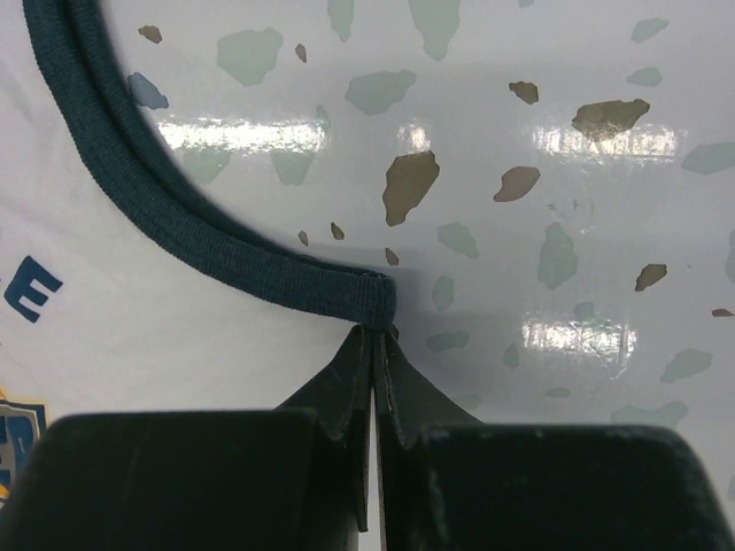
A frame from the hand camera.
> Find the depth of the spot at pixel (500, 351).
about 14.9cm
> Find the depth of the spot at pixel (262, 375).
about 16.8cm
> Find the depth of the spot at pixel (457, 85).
about 12.9cm
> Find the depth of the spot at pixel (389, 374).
about 9.9cm
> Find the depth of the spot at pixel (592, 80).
about 12.2cm
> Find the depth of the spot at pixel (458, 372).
about 15.4cm
